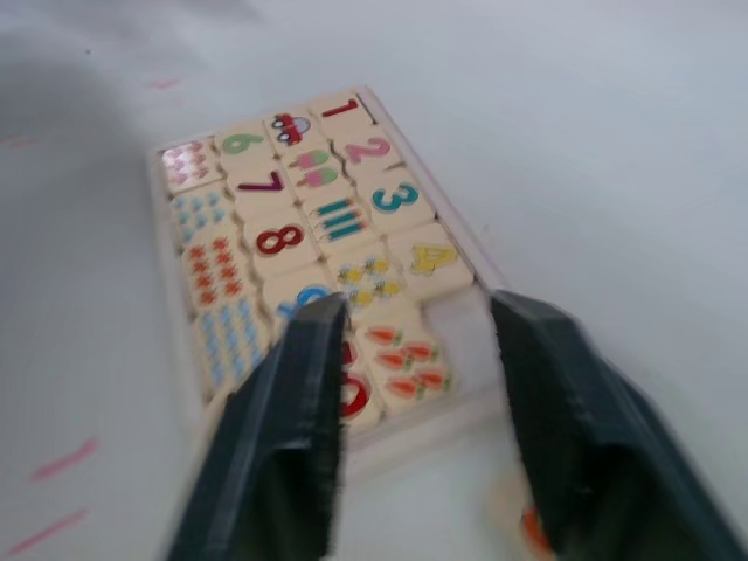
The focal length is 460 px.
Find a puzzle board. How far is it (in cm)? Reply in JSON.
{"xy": [286, 207], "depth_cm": 21.2}
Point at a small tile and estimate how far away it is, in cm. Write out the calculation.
Pixel: (278, 239)
Edge pixels: (251, 252), (309, 231)
Span in pixels = sqrt((309 - 251)^2 + (252 - 231)^2) = 62 px
Actual span ≈ 2.7 cm
Distance = focal length * actual span / span in pixels = 460 * 2.7 / 62 = 20.0 cm
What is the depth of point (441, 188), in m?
0.21
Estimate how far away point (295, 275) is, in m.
0.19
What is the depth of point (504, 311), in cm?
8.9
